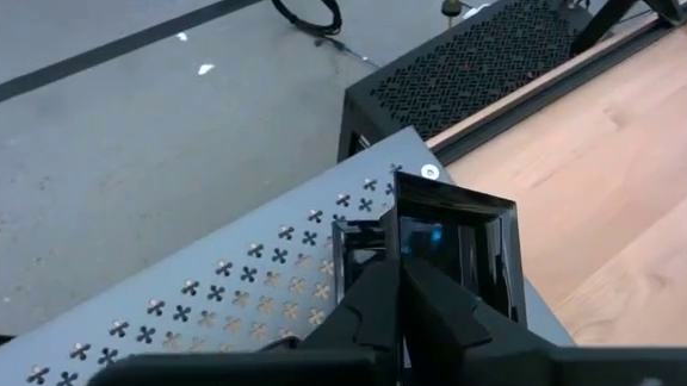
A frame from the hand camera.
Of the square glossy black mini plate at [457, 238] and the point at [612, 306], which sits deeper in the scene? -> the point at [612, 306]
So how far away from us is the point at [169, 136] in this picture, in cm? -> around 128 cm
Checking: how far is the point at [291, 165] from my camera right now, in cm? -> around 127 cm
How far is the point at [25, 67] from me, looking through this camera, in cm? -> around 135 cm
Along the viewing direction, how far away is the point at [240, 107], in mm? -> around 1338 mm
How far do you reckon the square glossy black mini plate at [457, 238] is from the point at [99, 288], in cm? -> around 123 cm
